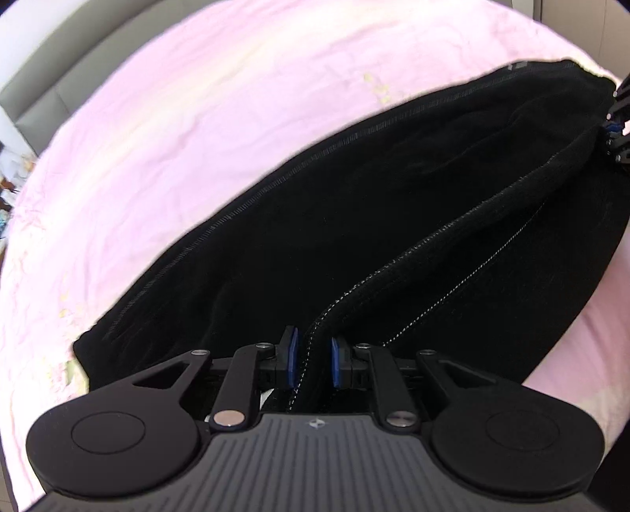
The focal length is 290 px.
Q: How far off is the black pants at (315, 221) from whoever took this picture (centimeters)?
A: 26.4
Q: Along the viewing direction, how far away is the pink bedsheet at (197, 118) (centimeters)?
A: 44.8
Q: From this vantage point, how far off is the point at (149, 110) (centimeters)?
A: 52.2
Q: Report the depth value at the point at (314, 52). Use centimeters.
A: 43.5
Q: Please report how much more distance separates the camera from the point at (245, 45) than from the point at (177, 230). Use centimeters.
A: 18.9
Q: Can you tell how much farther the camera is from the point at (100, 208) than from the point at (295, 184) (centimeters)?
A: 13.4
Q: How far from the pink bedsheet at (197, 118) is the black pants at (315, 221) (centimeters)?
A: 35.8
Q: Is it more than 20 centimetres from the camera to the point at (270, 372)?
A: No
